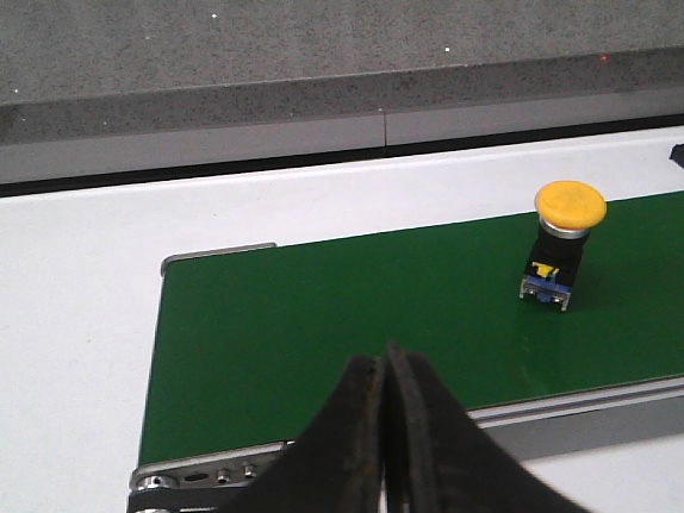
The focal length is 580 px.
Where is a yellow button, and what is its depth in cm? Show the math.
Location: (570, 205)
Edge pixels: (535, 205), (605, 205)
Size in the image = 605 - 535 = 70 px
Physical size ≈ 3.6 cm
Depth = focal length * physical size / size in the image = 580 * 3.6 / 70 = 29.8 cm
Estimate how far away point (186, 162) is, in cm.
58.5
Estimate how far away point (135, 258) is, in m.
0.508
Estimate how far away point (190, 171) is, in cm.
59.1
